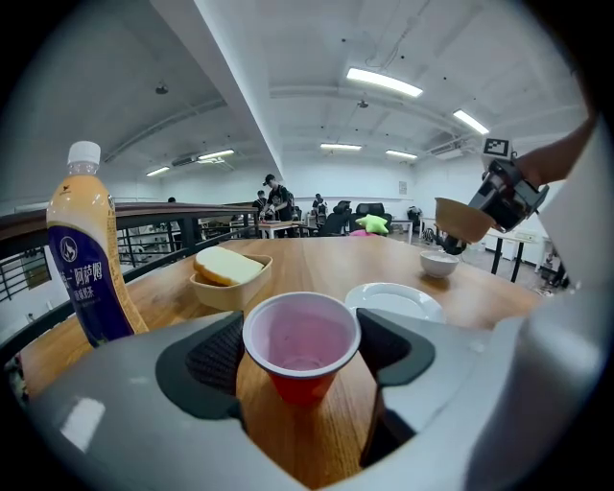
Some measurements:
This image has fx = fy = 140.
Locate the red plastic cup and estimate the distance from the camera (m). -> <301, 338>, 0.1 m
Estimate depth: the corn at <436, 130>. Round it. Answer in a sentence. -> The camera can't see the corn from here.
